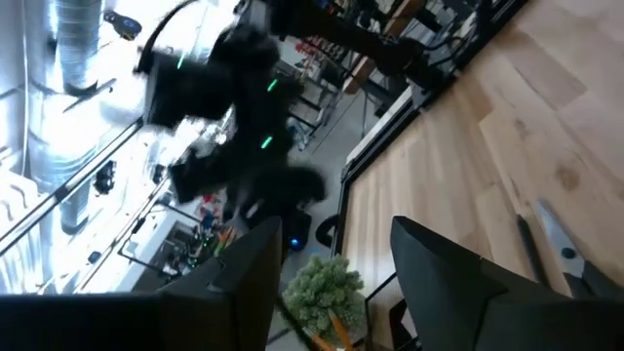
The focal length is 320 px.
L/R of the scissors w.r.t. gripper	right
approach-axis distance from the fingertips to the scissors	12.7 cm
